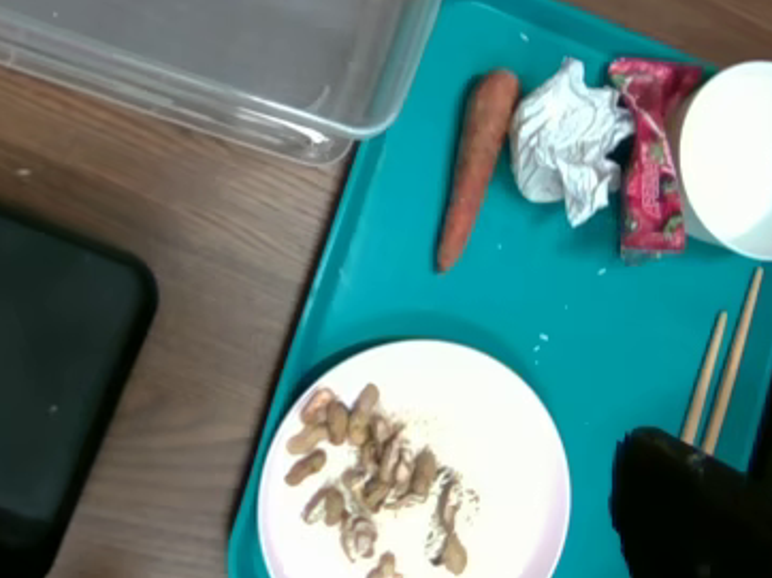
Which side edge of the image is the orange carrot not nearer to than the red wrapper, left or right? right
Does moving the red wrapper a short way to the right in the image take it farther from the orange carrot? yes
